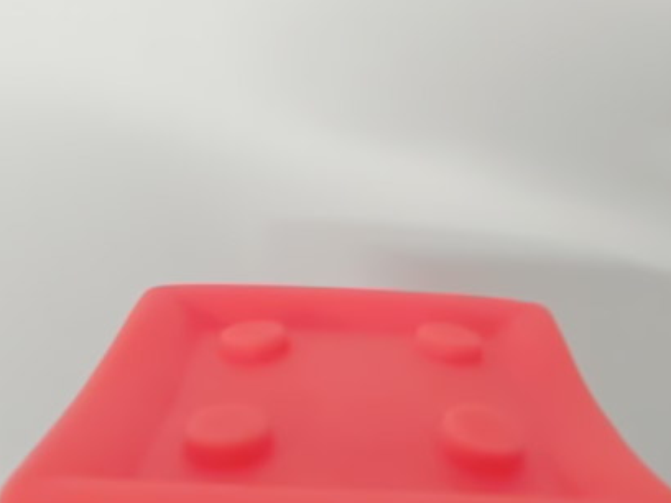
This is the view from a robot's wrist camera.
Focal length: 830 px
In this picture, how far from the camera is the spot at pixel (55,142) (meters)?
0.156m.
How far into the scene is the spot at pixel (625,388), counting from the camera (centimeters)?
16.6cm.
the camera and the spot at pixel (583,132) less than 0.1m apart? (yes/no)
No.
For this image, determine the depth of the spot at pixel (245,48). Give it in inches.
6.0in.
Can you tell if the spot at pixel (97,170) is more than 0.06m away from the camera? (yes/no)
Yes.
